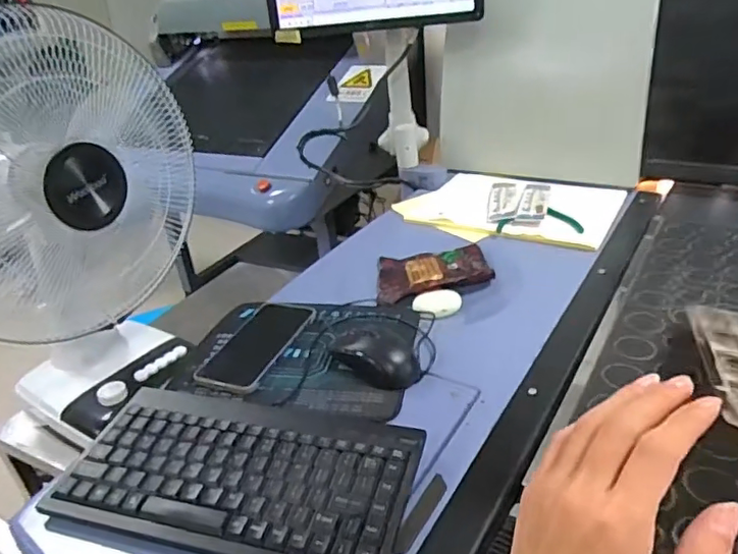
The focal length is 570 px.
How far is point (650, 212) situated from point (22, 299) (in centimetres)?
102.2

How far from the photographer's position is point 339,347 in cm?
64.4

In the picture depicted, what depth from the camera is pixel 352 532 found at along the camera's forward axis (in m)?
0.419

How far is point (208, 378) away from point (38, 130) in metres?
0.503

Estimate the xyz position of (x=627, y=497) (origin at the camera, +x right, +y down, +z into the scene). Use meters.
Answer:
(0.123, 0.105, 0.274)

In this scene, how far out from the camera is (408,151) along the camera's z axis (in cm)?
110.4

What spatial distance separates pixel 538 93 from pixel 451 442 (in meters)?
0.724

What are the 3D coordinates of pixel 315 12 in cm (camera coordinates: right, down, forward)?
(-9.2, -45.7, 99.1)

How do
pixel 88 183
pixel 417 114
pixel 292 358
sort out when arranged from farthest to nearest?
pixel 417 114, pixel 88 183, pixel 292 358

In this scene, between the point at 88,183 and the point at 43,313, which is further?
the point at 43,313

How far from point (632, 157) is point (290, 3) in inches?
25.44

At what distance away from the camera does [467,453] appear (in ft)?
1.665

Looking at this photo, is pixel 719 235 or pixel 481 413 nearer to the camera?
pixel 481 413

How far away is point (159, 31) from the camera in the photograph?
7.593ft

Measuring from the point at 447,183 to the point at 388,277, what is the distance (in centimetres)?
32.8

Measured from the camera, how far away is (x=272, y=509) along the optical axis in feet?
1.451

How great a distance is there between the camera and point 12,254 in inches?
34.95

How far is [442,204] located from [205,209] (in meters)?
0.884

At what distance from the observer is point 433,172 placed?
1104 millimetres

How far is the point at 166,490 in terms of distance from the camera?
0.469 metres

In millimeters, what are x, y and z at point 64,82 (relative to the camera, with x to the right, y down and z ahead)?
(-449, -286, 846)

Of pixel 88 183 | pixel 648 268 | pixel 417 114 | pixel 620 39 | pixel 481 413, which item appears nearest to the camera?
pixel 481 413

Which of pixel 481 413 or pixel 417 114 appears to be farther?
pixel 417 114
